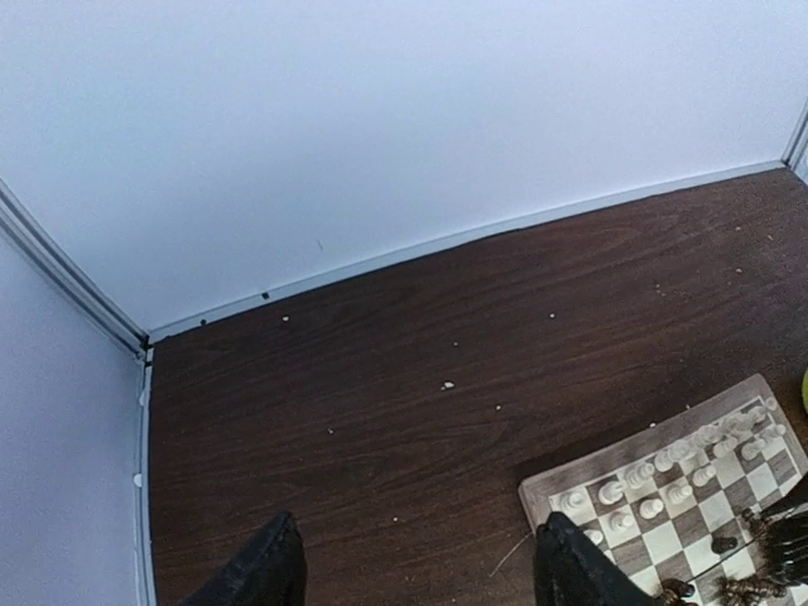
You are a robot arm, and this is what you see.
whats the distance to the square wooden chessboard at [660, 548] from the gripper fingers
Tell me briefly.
approx 311 mm

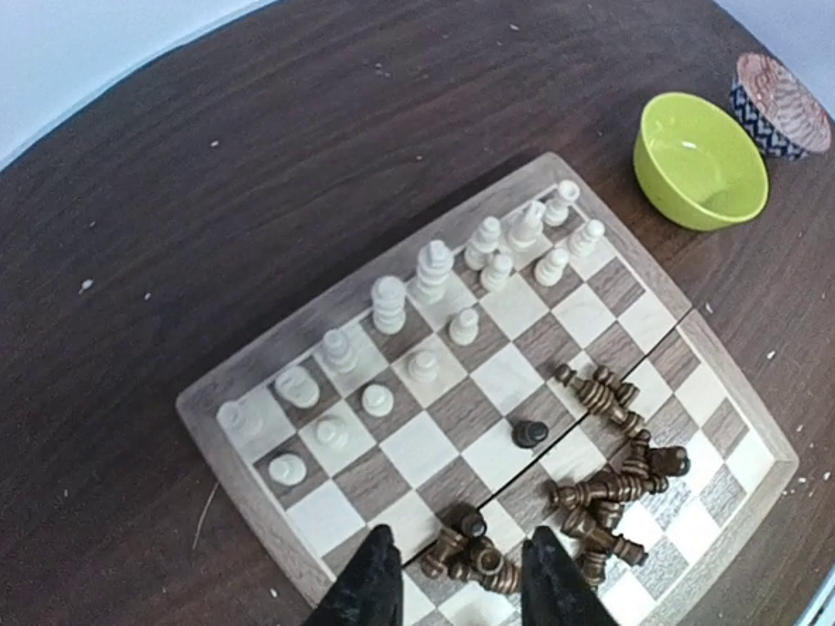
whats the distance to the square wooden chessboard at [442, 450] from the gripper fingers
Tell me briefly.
approx 148 mm

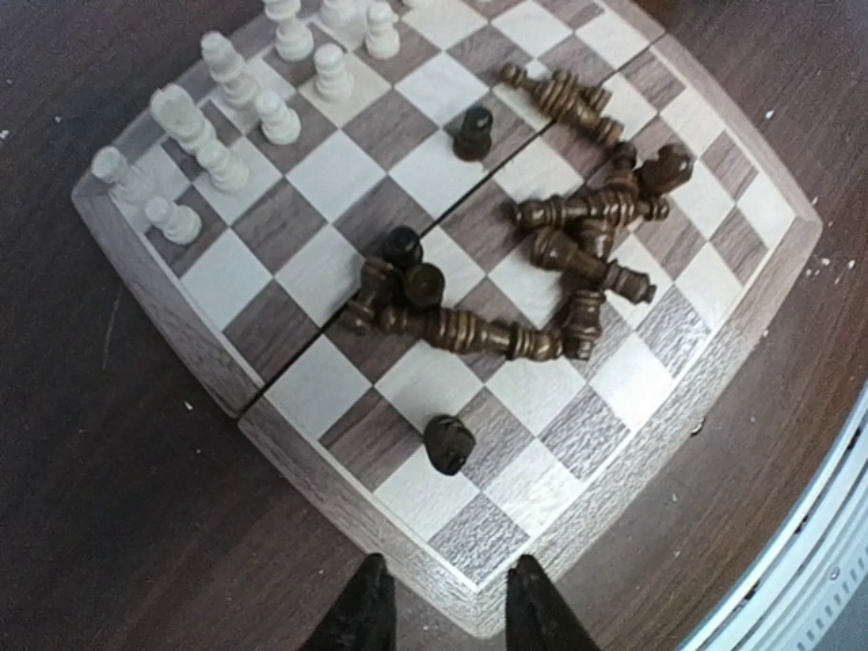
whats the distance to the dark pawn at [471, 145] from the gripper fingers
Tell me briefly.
approx 148 mm

